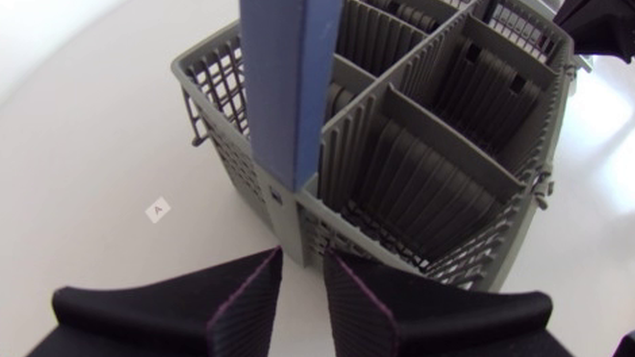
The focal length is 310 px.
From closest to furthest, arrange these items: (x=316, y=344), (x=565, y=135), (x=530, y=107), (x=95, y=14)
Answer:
1. (x=316, y=344)
2. (x=530, y=107)
3. (x=565, y=135)
4. (x=95, y=14)

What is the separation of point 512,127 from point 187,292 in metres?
0.254

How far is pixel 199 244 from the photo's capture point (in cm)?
19.8

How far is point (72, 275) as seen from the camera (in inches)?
6.99

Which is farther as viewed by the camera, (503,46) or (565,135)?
(565,135)

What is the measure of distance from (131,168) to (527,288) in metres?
0.334

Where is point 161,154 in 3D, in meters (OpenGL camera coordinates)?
(-0.129, 0.019, -0.231)

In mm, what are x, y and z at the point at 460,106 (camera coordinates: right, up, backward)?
(122, 61, -237)

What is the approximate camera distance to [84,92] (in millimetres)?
269

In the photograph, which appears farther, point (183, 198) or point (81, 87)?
point (81, 87)

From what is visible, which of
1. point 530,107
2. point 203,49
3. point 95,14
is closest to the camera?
point 203,49

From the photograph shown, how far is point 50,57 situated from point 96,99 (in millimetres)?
204

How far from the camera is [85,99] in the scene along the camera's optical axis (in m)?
0.263

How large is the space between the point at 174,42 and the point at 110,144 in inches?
5.74

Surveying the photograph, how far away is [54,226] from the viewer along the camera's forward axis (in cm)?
19.5

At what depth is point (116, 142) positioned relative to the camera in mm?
237

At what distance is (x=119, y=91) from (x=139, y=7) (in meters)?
0.195

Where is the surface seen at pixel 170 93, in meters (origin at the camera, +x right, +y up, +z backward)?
(-0.141, 0.081, -0.263)

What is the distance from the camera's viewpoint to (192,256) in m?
0.194

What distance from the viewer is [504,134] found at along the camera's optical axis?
0.730 ft

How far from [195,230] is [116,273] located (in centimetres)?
7.2

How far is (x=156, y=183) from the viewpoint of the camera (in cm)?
21.9

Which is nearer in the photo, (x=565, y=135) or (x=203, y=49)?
(x=203, y=49)
